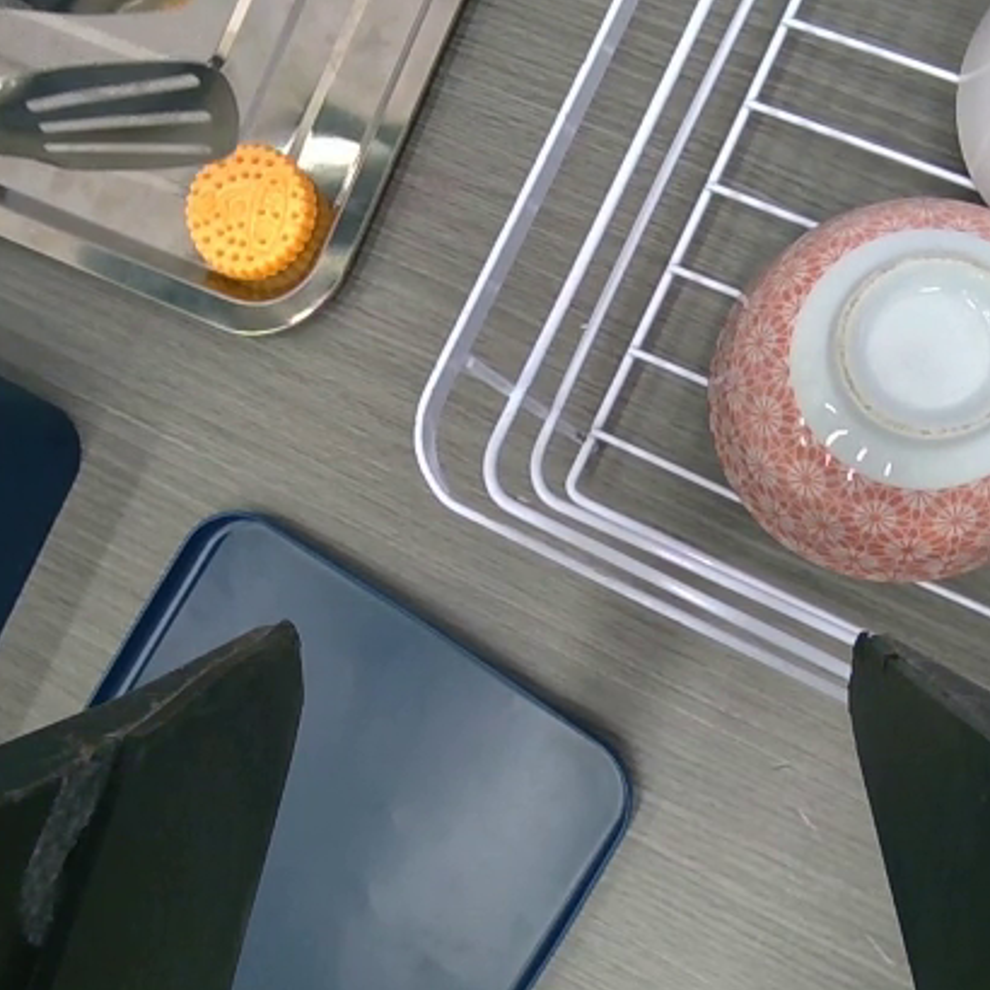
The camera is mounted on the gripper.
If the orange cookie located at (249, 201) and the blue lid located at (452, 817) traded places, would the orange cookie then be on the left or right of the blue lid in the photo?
right
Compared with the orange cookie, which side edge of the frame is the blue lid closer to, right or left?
right
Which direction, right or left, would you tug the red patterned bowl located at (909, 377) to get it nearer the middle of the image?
left
